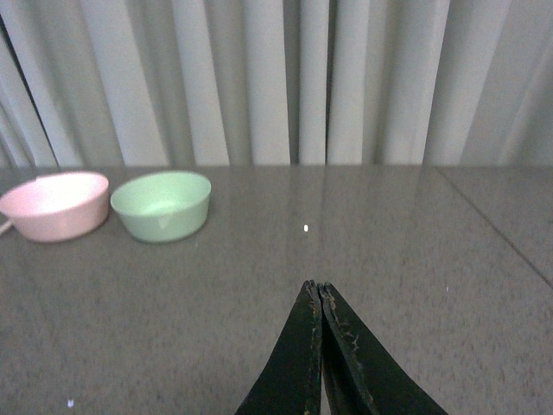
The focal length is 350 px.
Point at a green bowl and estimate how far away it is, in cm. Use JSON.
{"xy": [171, 196], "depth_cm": 47.8}
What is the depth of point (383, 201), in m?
0.490
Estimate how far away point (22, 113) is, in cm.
57.1
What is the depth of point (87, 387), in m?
0.248
